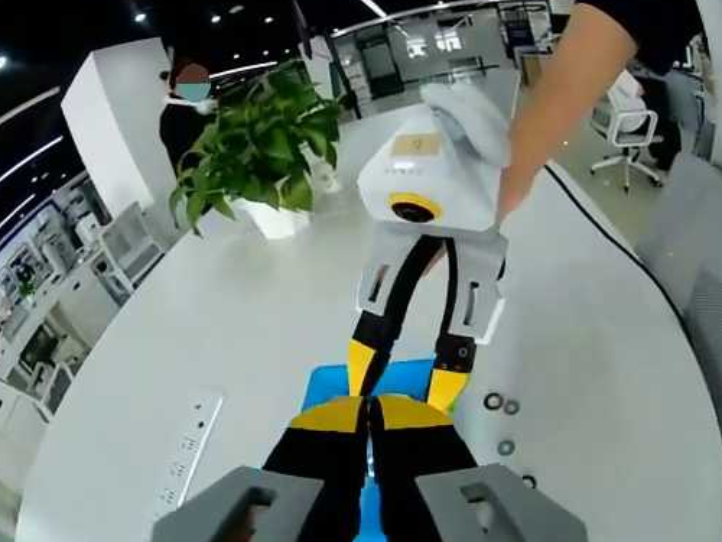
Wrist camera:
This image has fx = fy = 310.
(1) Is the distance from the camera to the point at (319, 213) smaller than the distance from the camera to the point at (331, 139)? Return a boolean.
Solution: false
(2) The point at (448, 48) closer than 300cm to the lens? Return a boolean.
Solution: false
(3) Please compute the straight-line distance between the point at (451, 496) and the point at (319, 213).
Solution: approximately 68.9cm
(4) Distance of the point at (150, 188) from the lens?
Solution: approximately 234.1cm
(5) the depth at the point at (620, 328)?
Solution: approximately 23.8cm
